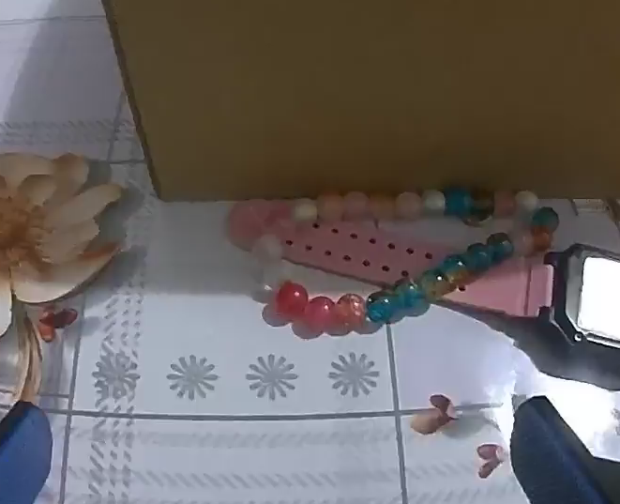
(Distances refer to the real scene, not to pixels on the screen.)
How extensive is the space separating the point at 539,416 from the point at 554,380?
0.085 meters

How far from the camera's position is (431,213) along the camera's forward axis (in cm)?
20.6

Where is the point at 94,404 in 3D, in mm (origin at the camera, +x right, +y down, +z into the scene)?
(-66, 47, 165)

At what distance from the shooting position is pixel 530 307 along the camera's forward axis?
18.1 centimetres

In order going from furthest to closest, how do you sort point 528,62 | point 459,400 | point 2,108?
point 2,108
point 459,400
point 528,62

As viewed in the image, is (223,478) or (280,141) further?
(280,141)

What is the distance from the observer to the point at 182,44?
0.143 m

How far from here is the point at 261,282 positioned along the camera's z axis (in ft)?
0.625

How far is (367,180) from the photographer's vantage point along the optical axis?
0.198 m

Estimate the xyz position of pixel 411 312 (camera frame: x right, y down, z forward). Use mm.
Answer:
(34, 20, 187)

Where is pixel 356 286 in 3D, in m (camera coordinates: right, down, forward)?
(0.016, 0.012, 0.191)

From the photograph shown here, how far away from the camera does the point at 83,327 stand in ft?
0.583

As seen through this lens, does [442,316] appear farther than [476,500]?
Yes

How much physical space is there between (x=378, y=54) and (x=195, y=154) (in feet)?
0.226

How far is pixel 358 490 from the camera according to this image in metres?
0.157

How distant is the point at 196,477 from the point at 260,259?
2.97 inches

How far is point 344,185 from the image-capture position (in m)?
0.200

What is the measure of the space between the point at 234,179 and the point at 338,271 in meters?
0.047

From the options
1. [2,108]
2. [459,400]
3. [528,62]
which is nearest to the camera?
[528,62]

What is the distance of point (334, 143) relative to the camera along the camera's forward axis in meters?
0.181

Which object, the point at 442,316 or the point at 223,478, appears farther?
the point at 442,316

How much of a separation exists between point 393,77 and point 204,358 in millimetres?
102

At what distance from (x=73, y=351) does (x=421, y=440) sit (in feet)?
0.372
